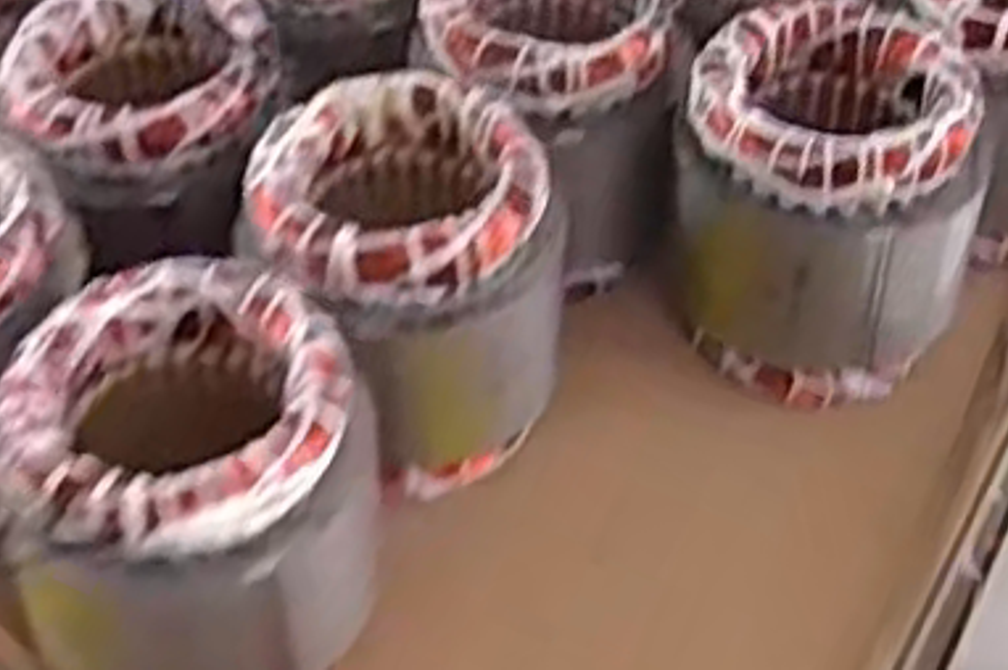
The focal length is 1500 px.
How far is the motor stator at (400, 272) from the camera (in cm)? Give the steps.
Edges: (414, 70), (414, 498)
Real span ≈ 20.5 cm
Span in the image = 498 - 70 = 428 px
Distance = focal length × real span / span in the image = 1500 × 20.5 / 428 = 71.8 cm
